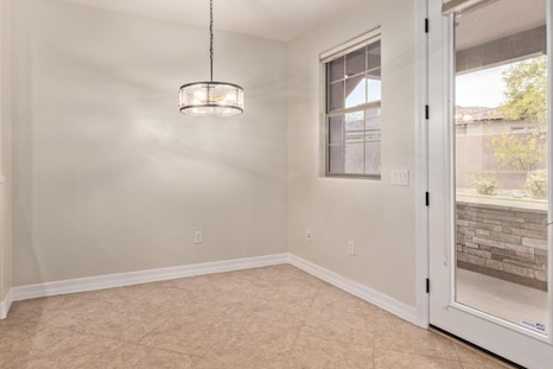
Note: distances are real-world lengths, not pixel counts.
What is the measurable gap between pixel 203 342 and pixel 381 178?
79.1 inches

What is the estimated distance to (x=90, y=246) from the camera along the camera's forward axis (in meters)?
3.51

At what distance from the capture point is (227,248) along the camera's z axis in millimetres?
4284

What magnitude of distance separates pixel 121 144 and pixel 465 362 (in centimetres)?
342

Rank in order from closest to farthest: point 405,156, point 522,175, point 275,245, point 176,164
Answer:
point 522,175 < point 405,156 < point 176,164 < point 275,245

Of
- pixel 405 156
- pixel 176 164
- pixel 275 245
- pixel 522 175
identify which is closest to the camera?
pixel 522 175

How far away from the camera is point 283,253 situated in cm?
468

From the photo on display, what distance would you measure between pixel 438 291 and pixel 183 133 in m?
2.86

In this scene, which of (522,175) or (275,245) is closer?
(522,175)

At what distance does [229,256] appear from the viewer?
4.30m

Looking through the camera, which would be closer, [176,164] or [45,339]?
[45,339]

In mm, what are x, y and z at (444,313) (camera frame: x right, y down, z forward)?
(1207, 932, 2750)

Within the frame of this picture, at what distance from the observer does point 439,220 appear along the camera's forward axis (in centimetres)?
275

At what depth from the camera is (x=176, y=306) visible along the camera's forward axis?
3.17 meters

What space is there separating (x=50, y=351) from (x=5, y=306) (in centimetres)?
91

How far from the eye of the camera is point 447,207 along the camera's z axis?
2.69 meters

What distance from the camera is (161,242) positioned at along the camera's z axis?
153 inches

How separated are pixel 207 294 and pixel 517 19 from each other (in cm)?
324

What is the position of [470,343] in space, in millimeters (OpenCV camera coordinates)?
(1305, 1073, 2597)

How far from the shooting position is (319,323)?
2932mm

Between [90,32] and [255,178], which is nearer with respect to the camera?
[90,32]

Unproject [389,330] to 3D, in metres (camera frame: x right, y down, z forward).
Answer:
(0.85, 1.10, 2.85)

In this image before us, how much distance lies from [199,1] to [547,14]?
2.75 m
